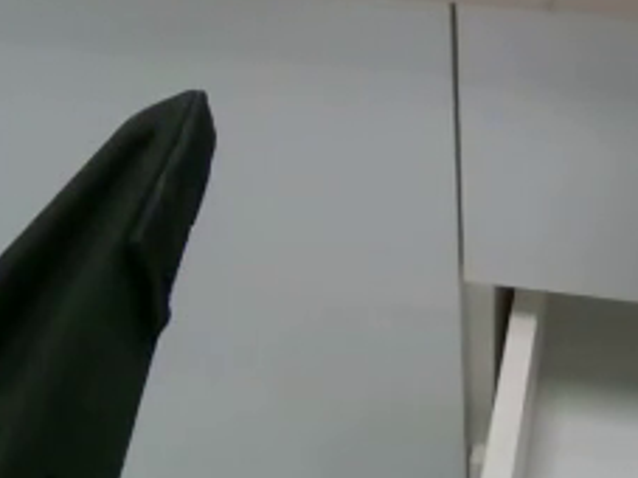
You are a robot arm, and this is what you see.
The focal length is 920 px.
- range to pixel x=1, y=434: 0.082 m.
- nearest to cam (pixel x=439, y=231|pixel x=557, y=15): Pixel x=557, y=15.
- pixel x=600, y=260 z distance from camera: 0.536 m.
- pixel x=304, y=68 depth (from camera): 0.493 m.
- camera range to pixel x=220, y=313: 0.672 m.
